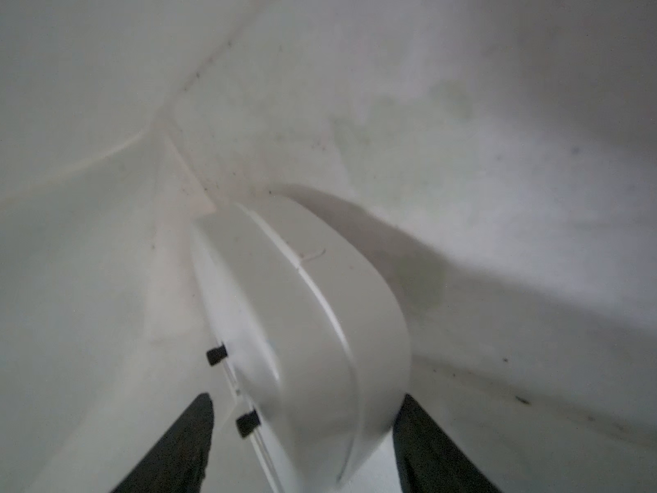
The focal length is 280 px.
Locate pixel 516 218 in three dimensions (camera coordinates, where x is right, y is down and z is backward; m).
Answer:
(0.042, -0.006, -0.065)

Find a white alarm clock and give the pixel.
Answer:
(311,319)

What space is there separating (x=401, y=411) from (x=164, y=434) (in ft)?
0.23

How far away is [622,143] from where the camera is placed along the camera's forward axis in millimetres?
53

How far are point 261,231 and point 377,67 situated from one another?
0.180 feet

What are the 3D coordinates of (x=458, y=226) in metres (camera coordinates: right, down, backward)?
(0.034, -0.005, -0.075)

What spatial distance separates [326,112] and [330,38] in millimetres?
18

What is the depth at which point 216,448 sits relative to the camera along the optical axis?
0.772 ft

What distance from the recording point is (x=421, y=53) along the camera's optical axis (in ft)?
0.21

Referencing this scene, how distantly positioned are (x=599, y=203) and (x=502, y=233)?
0.02 m

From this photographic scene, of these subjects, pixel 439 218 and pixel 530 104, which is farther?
pixel 439 218

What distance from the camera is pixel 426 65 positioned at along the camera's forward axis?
6.4 cm

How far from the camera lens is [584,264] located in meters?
0.06

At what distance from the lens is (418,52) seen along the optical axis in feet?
0.21

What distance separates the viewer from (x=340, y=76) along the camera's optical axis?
76mm

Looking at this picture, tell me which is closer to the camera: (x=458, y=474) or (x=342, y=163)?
(x=458, y=474)

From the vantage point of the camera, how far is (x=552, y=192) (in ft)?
0.20
